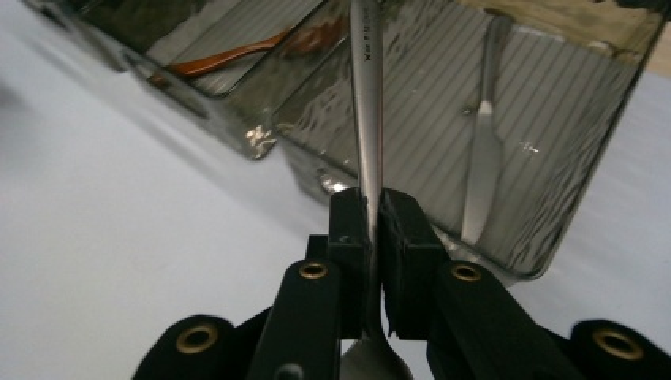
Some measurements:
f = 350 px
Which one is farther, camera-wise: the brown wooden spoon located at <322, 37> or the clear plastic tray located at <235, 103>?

brown wooden spoon

